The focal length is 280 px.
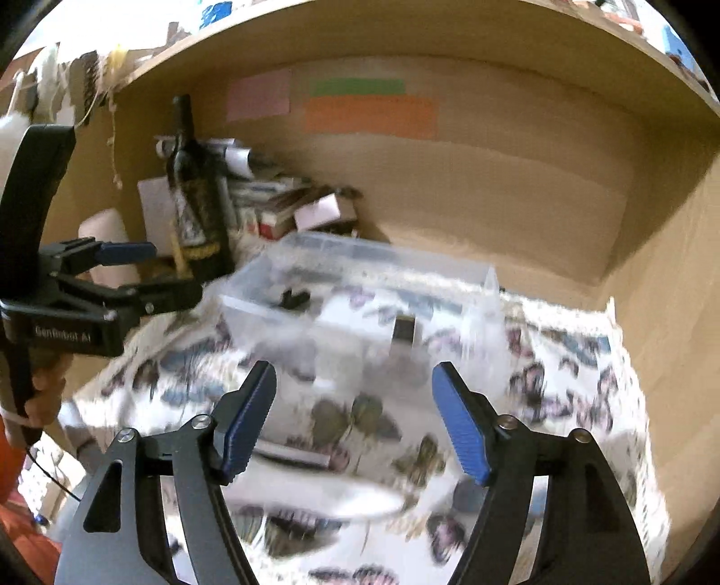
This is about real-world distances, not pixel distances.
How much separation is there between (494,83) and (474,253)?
0.863 ft

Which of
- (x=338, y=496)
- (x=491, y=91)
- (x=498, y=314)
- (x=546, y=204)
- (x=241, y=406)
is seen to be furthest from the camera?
(x=546, y=204)

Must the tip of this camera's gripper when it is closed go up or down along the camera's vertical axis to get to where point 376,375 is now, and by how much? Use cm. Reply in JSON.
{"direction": "down", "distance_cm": 2.5}

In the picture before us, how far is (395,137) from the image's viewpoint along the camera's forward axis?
0.35 metres

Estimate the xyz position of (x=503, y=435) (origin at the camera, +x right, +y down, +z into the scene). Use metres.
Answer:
(0.045, 0.041, 0.067)

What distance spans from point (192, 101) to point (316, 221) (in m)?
0.42

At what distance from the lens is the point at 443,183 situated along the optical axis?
14.32 inches

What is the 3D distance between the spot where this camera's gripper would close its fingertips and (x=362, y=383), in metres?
0.11

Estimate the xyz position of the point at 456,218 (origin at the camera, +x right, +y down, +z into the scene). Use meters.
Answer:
(0.156, -0.119, 0.384)

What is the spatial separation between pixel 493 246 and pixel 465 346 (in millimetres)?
184

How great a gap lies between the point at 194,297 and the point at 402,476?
191mm

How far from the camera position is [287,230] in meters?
0.41

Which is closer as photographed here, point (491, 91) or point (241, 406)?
point (241, 406)

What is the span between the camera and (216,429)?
0.07m

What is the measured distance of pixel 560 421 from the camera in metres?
0.20

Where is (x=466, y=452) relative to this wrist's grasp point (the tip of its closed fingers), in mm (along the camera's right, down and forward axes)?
(35, 12, -57)

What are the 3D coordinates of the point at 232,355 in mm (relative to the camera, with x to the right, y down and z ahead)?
(-126, 60, 270)

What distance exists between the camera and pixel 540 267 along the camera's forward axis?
36.3 cm

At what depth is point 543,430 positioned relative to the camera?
0.636ft

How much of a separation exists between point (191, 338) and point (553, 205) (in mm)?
510

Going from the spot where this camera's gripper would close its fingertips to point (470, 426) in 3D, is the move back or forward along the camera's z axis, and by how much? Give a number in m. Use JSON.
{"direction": "back", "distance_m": 0.055}

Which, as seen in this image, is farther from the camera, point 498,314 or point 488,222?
point 488,222

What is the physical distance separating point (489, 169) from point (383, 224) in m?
0.19

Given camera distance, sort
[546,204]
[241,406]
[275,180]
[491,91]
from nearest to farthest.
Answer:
[241,406]
[491,91]
[546,204]
[275,180]

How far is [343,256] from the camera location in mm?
364

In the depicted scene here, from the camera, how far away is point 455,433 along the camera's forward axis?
3.32 inches

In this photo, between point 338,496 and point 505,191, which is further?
point 505,191
